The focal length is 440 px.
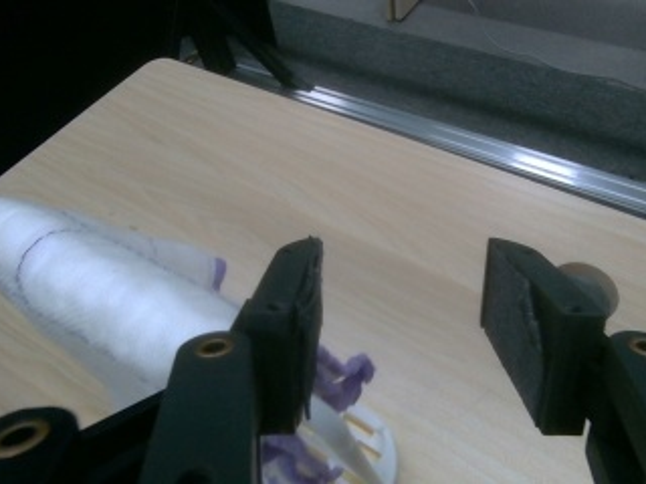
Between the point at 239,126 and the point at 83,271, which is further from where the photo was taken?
the point at 239,126

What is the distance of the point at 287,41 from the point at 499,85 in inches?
31.79

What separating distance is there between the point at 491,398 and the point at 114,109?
49.4cm

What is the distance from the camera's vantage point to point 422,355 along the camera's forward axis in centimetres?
30.0

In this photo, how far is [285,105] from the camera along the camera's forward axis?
47.4cm

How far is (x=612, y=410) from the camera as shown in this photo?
62 millimetres

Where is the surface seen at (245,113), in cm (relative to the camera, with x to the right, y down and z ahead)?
(-8.1, -13.7, 47.8)

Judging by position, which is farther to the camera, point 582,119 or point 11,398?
point 582,119

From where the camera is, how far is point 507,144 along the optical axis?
1185mm

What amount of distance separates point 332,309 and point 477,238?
12.9 cm

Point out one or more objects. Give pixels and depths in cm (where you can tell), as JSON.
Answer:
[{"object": "rack", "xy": [364, 448]}, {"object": "towel", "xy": [87, 281], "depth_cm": 13.3}]

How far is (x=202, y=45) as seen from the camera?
4.863 feet

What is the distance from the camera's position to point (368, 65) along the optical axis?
150.7 cm

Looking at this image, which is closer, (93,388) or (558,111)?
(93,388)

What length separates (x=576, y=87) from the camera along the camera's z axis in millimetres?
1278

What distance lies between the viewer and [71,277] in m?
0.136

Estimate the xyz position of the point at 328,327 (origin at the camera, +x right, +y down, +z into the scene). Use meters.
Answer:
(0.005, 0.063, 0.326)

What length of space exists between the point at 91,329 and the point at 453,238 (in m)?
0.276
